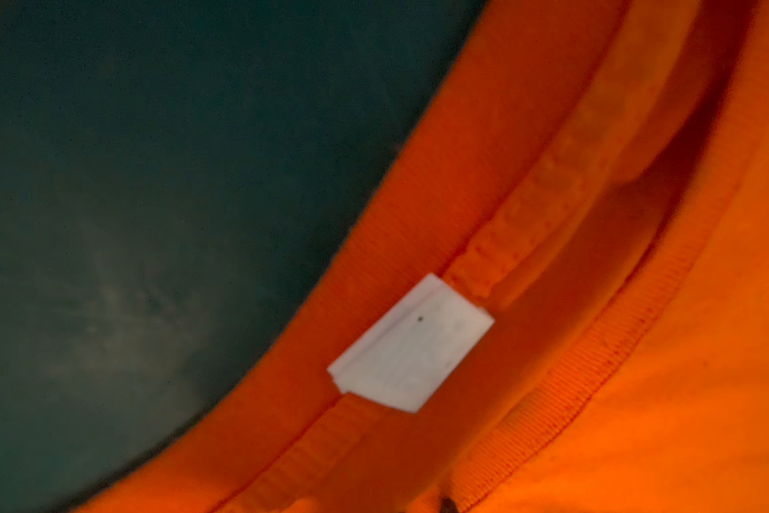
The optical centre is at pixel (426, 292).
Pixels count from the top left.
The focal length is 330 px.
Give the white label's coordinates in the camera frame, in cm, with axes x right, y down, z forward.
(-0.6, 1.2, 7.0)
